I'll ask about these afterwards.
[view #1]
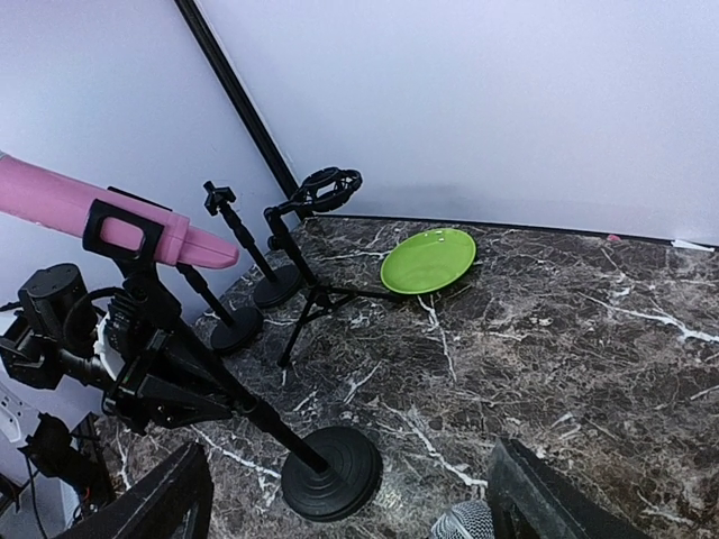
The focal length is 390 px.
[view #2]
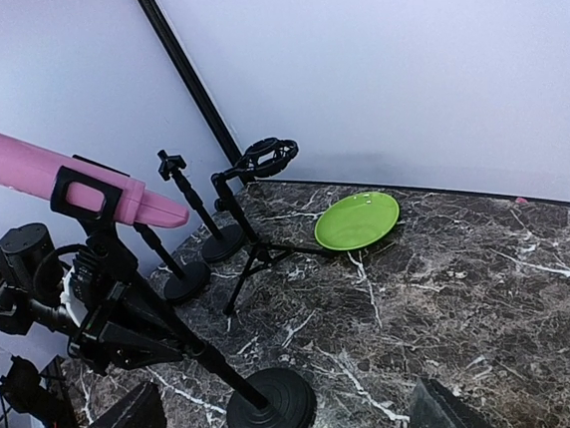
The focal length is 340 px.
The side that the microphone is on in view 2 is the left.
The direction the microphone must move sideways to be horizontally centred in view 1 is right.
